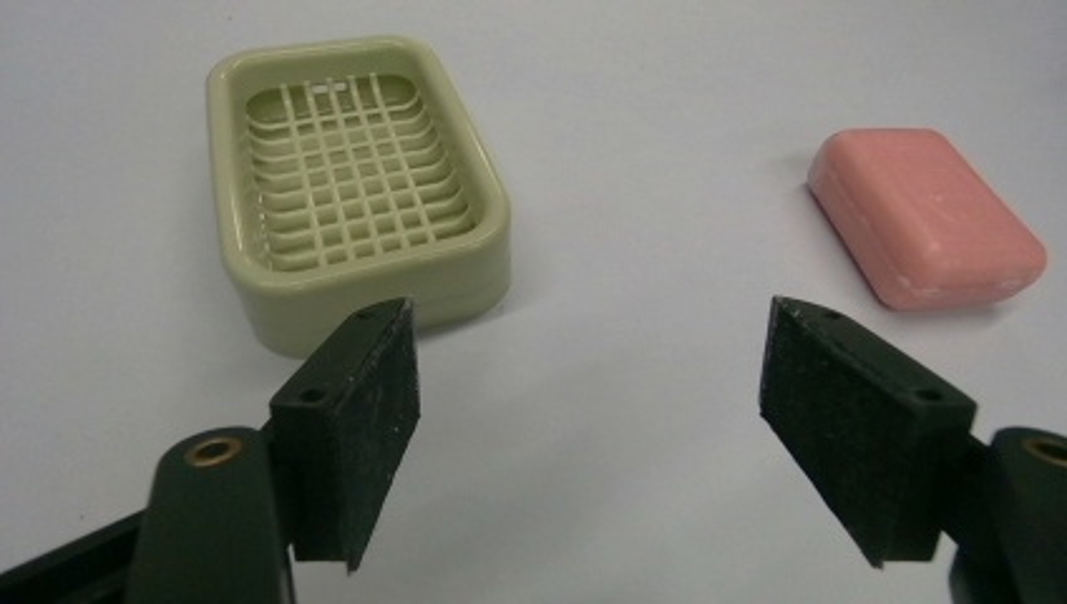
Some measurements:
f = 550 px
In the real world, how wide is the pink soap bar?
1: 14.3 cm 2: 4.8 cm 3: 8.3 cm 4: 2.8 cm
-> 3
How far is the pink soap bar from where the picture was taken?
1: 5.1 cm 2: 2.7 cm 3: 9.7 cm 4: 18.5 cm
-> 4
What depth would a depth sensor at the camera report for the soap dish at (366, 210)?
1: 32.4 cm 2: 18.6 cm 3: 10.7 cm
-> 2
